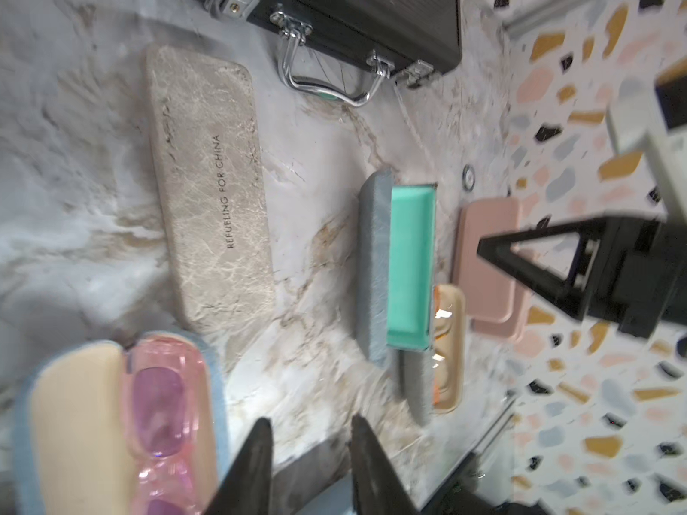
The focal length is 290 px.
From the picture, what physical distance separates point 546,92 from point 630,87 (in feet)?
0.365

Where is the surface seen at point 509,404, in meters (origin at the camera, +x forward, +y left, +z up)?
(0.677, -0.365, -0.307)

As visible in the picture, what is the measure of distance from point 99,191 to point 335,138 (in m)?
0.198

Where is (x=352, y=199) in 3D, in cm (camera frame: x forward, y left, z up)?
(30.4, -0.7, 5.5)

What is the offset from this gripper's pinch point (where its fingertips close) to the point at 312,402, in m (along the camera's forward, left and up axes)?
(0.182, 0.021, -0.078)

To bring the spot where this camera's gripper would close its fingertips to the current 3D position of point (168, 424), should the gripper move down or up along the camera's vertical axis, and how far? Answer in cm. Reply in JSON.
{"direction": "down", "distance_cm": 3.8}

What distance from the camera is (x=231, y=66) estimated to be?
18.2 centimetres

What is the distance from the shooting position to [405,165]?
36.8cm

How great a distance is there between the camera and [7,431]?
0.428 ft

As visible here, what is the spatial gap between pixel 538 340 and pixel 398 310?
491mm

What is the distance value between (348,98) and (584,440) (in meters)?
0.750

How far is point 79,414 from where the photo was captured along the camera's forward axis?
13.6 cm

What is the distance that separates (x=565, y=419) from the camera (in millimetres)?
633

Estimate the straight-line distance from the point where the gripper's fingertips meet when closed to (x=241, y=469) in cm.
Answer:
3.0

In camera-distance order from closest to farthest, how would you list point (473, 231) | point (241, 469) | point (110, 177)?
1. point (241, 469)
2. point (110, 177)
3. point (473, 231)

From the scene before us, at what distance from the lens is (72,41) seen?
0.149 m

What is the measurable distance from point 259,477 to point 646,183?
71.7 centimetres

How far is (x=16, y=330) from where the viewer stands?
0.133m

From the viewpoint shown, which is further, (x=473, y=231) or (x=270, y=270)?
(x=473, y=231)

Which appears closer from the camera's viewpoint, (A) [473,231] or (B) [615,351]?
(A) [473,231]

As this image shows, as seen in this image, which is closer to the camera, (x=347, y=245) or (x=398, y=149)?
(x=347, y=245)

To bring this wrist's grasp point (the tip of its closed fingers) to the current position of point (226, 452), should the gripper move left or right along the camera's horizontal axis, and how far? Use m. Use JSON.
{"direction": "left", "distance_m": 0.060}

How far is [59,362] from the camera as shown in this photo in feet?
0.397

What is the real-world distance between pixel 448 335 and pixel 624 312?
0.698 feet

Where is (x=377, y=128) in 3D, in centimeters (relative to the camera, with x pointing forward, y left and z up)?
(32.8, -3.5, 13.1)

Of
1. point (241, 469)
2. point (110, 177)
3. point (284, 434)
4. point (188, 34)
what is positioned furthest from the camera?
point (284, 434)

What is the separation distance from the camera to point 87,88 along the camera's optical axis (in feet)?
0.504
